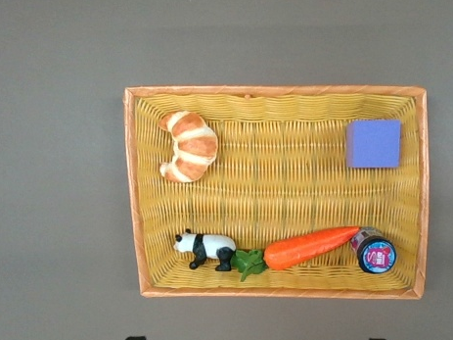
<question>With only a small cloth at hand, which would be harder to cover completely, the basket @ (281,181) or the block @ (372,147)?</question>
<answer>the basket</answer>
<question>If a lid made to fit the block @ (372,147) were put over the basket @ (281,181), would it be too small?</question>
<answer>yes</answer>
